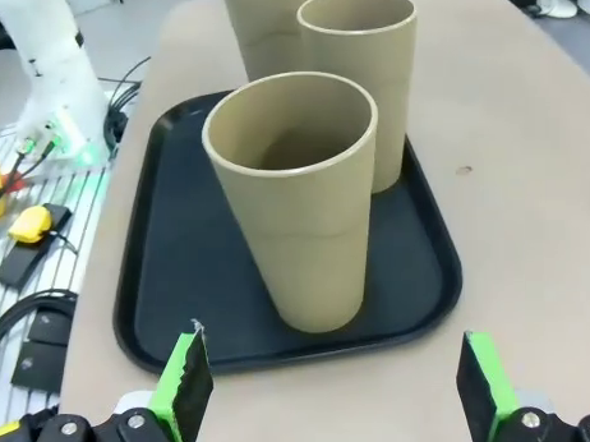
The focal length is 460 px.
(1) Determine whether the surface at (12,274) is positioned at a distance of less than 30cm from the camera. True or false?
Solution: False.
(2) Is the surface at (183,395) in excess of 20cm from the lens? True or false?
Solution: False.
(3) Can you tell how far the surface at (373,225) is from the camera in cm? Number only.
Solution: 37.4
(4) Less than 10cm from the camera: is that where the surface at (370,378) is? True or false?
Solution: False.
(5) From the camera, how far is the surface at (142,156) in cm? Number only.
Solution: 48.4
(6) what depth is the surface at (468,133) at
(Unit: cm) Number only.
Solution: 44.2
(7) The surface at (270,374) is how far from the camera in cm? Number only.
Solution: 30.2
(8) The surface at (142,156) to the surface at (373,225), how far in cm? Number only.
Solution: 26.6
